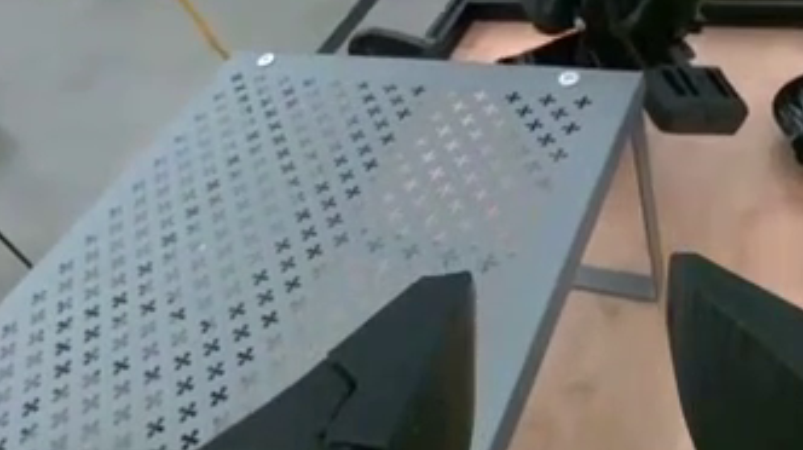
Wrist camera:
> I need to line up with the stand near (293, 260). How far sideways? Answer in a sentence.
The sideways correction needed to align the end effector with the stand near (293, 260) is 86mm left.
> Is the stand near (293, 260) beyond where the jaws end up after a 85mm advance along their pointing direction?
Yes
